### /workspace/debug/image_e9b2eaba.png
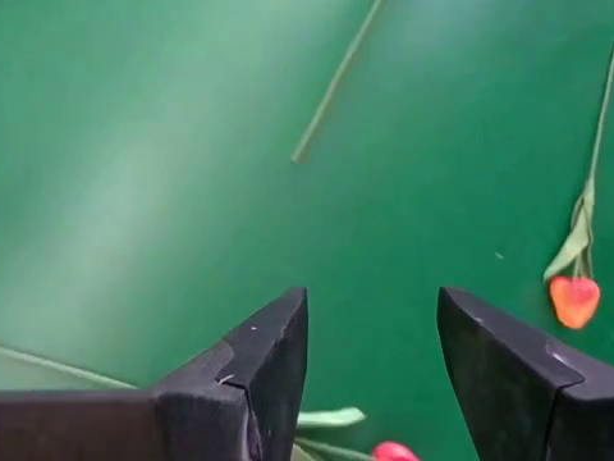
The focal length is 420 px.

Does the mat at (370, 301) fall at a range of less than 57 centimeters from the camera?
yes
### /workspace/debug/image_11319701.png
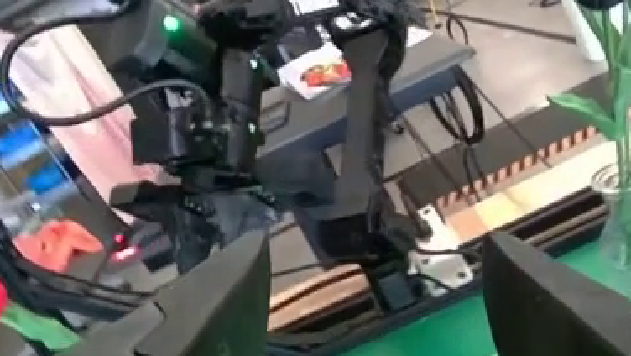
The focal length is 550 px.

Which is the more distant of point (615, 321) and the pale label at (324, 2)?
pale label at (324, 2)
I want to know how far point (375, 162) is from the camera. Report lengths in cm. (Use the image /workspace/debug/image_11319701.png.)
59.8
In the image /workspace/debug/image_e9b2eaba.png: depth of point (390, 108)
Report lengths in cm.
32.2
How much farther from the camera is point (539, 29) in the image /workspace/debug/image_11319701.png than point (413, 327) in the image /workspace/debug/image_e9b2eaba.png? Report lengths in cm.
379.8
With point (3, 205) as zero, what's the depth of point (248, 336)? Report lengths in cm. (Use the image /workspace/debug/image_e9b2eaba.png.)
-15.6
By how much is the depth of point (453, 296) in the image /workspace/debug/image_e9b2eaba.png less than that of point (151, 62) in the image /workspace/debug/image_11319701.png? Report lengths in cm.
29.6
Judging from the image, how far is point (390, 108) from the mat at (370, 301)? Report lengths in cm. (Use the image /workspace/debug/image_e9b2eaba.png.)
15.1
